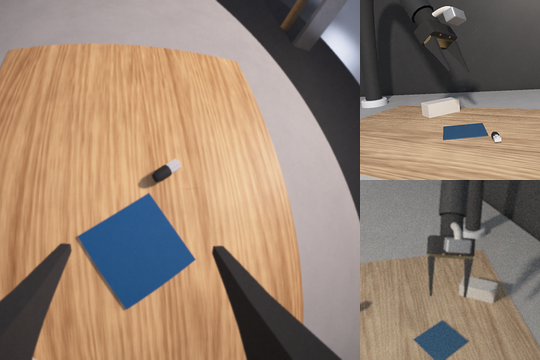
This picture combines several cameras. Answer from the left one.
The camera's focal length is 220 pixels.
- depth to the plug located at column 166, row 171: 9.4 inches
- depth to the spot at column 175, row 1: 18.1 inches
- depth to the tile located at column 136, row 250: 8.2 inches
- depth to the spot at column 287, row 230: 11.1 inches
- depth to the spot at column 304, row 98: 65.6 inches
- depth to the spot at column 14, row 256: 6.5 inches
